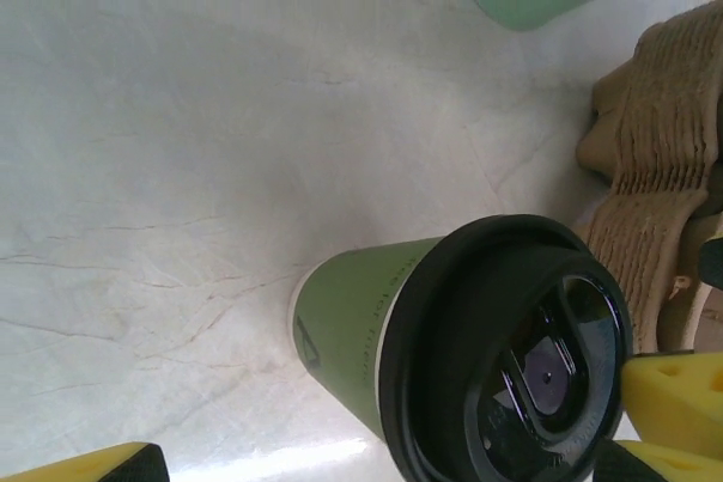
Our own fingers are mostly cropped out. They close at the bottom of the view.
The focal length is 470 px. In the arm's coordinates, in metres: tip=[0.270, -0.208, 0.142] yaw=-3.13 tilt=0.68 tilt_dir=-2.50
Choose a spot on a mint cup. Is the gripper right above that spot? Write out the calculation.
Mint cup: pixel (474, 346)
Going straight down, the gripper lands at: (215, 356)
Gap right in the image ≈ 0.028 m
Gap up in the image ≈ 0.021 m
Image right, in the arm's axes = (cos(yaw), sin(yaw)) = (cos(-3.13), sin(-3.13)) = (-1.000, -0.012)
Image up, in the arm's axes = (-sin(yaw), cos(yaw)) = (0.012, -1.000)
Move = gap right × image right + gap up × image up = 0.028 × (-1.000, -0.012) + 0.021 × (0.012, -1.000) = (-0.028, -0.021) m
New position = tip + move = (0.270, -0.208) + (-0.028, -0.021) = (0.242, -0.229) m
Length of the move = √((-0.028)² + (-0.021)²) = 0.035 m
Lined up (within 0.02 m)? 0.035 ≥ 0.02, so no
